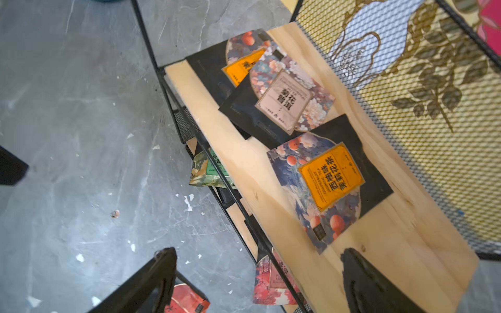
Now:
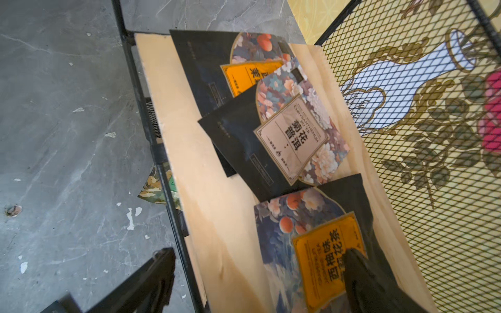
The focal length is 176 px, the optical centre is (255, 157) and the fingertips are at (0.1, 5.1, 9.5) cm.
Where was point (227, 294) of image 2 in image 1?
[262, 207]
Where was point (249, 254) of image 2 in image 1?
[271, 182]
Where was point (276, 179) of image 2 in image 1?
[278, 133]
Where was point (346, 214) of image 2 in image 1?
[337, 144]
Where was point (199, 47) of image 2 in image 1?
[205, 61]
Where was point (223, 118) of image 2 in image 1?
[233, 103]
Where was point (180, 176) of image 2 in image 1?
[217, 146]
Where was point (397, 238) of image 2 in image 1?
[389, 155]
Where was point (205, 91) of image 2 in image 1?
[217, 89]
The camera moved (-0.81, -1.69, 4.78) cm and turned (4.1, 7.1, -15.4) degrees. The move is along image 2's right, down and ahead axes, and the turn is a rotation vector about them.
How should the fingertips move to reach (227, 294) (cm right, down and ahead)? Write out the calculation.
In image 1: (262, 207)
Lens distortion: small
With the camera's turn undone = (262, 207) rotated by (-4.1, -7.1, 15.4) degrees = (225, 218)
Shift in y = 218 - 294 = -76 px
Pixels from centre = 218 - 157 = 61 px
Depth = (focal length * move down - pixels from centre * move ahead) / shift = (176 * (-1.69) - 61 * 4.78) / (-76) = (-297.44 - 291.58) / (-76) = -589.02 / (-76) = 7.8 cm
Right of the camera ≈ -1.3 cm
Down from the camera ≈ 5.6 cm
From the fingertips = (right, down, depth) - fingertips = (-1.3, 5.6, 7.8) - (0.1, 5.1, 9.5) = (-1.4, 0.5, -1.7) cm
Between the fingers? yes
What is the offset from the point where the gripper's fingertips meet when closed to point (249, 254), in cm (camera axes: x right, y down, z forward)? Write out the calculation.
In image 1: (271, 182)
Lens distortion: small
With the camera's turn undone = (271, 182) rotated by (-4.1, -7.1, 15.4) degrees = (240, 195)
Shift in y = 195 - 254 = -59 px
Pixels from centre = 195 - 157 = 38 px
Depth = (focal length * move down - pixels from centre * move ahead) / shift = (176 * (-1.69) - 38 * 4.78) / (-59) = (-297.44 - 181.64) / (-59) = -479.08 / (-59) = 8.1 cm
Right of the camera ≈ -0.3 cm
Down from the camera ≈ 4.2 cm
From the fingertips = (right, down, depth) - fingertips = (-0.3, 4.2, 8.1) - (0.1, 5.1, 9.5) = (-0.4, -0.9, -1.4) cm
Between the fingers? maybe
